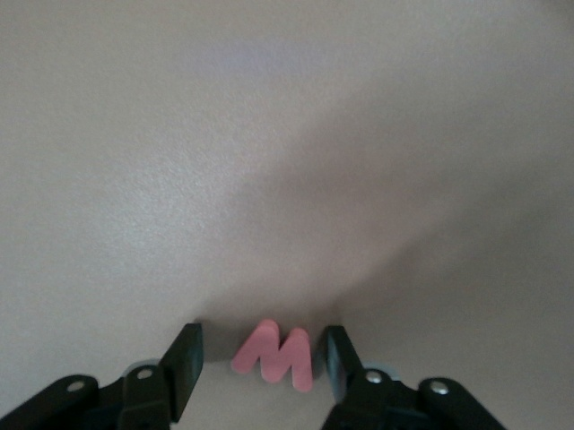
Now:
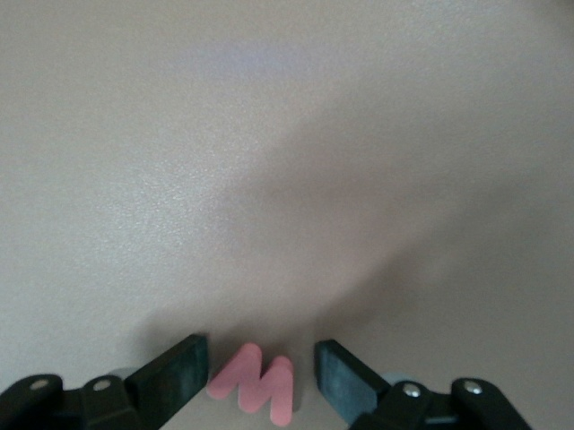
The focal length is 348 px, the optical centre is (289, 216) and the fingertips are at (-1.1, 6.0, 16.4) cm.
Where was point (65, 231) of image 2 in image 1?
[96, 215]
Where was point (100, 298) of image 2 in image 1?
[129, 278]
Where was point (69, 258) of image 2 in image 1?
[100, 240]
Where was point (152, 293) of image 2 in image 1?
[177, 273]
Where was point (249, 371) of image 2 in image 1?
[268, 345]
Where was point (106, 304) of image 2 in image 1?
[133, 283]
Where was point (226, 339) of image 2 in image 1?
[247, 316]
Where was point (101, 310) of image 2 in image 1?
[130, 289]
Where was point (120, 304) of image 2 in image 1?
[147, 283]
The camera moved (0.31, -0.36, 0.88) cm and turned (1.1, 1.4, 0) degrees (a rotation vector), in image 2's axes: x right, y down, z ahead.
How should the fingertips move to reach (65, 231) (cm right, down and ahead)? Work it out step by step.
Same point in image 1: (96, 215)
Lens distortion: small
With the camera's turn undone = (96, 215) rotated by (-1.1, -1.4, 0) degrees = (85, 222)
Parallax in x = 85 - 65 = 20 px
Pixels from centre = 85 - 289 = -204 px
Depth = (focal length * move right - pixels from centre * move ahead) / parallax = (348 * 0.31 - (-204) * 0.88) / 20 = (107.88 - (-179.52)) / 20 = 287.4 / 20 = 14.4 cm
Right of the camera = (x - centre x) * depth / focal length = (65 - 289) * 14.4 / 348 = -9.3 cm
Down from the camera = (y - centre y) * depth / focal length = (231 - 216) * 14.4 / 348 = 0.6 cm
Offset = (right, down, depth) - fingertips = (-9.3, 0.6, 14.4) - (-1.1, 6.0, 16.4) = (-8.2, -5.4, -2.0) cm
Between the fingers? no
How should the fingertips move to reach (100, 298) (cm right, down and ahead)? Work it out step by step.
Same point in image 1: (129, 278)
Lens distortion: small
With the camera's turn undone = (129, 278) rotated by (-1.1, -1.4, 0) degrees = (118, 286)
Parallax in x = 118 - 100 = 18 px
Pixels from centre = 118 - 289 = -171 px
Depth = (focal length * move right - pixels from centre * move ahead) / parallax = (348 * 0.31 - (-171) * 0.88) / 18 = (107.88 - (-150.48)) / 18 = 258.36 / 18 = 14.4 cm
Right of the camera = (x - centre x) * depth / focal length = (100 - 289) * 14.4 / 348 = -7.8 cm
Down from the camera = (y - centre y) * depth / focal length = (298 - 216) * 14.4 / 348 = 3.4 cm
Offset = (right, down, depth) - fingertips = (-7.8, 3.4, 14.4) - (-1.1, 6.0, 16.4) = (-6.7, -2.6, -2.0) cm
Between the fingers? no
